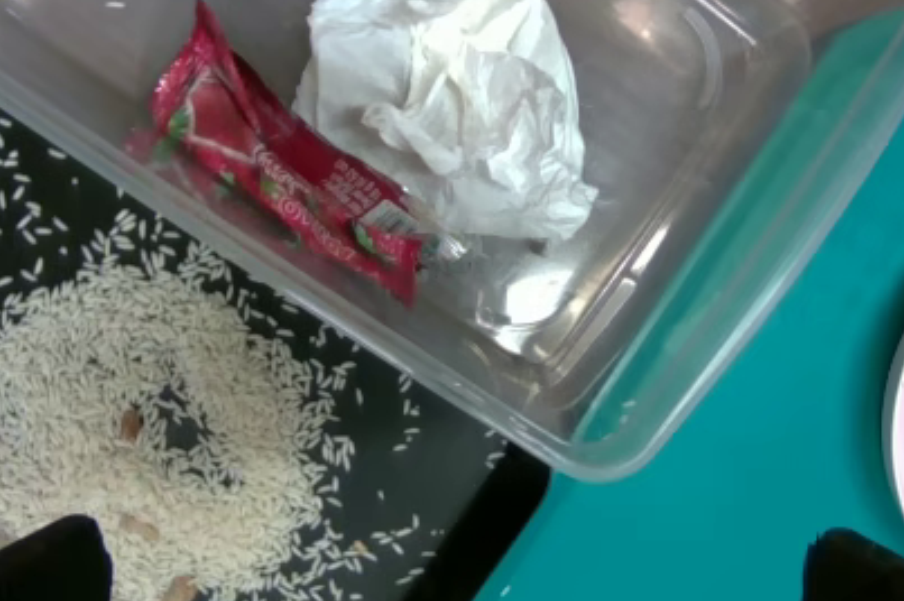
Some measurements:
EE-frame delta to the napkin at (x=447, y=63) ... Left 5 mm, up 34 mm, forward 193 mm
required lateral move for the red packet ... Left
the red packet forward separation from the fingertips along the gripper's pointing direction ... 178 mm
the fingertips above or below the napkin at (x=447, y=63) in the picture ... Below
